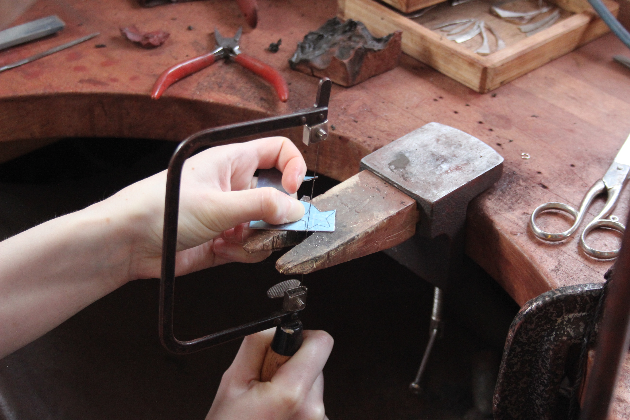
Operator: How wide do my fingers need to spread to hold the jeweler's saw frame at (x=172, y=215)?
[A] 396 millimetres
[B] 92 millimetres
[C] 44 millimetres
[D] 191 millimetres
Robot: B
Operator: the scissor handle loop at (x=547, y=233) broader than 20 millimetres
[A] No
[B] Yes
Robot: B
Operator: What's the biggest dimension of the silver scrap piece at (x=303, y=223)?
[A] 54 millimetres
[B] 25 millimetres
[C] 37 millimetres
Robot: A
